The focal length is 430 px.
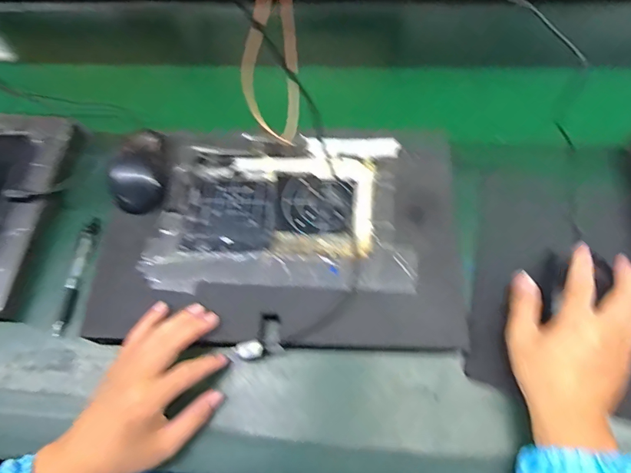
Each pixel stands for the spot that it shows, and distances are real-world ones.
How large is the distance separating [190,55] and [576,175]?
25.31 inches

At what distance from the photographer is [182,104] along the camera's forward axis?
0.631m

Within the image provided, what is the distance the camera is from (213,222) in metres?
0.482

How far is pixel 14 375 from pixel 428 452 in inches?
16.47

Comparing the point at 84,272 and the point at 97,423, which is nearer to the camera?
the point at 97,423

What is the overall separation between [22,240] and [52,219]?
3.7 cm

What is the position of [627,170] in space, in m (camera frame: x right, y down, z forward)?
(0.343, -0.073, 0.478)

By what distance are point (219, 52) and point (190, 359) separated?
58.6 cm

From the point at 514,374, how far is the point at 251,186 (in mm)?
332

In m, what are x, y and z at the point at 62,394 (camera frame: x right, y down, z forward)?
(-0.252, 0.157, 0.433)

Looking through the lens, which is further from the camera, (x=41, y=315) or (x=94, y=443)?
(x=41, y=315)

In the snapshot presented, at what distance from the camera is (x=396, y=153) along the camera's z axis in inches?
20.02

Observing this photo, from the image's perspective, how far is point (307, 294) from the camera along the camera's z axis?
0.442m

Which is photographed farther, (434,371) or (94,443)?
(434,371)

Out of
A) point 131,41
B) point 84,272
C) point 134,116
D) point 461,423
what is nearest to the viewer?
point 461,423

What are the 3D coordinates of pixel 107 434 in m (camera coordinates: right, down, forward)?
(-0.174, 0.166, 0.364)

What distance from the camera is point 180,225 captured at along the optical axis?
48.0 centimetres

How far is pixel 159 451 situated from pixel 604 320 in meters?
0.408

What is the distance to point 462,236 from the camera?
0.460 meters

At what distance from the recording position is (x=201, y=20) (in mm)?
749

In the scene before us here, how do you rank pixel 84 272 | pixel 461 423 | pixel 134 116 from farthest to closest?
pixel 134 116
pixel 84 272
pixel 461 423

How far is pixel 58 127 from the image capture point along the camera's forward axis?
1.778 ft

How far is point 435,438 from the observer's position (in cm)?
42.0
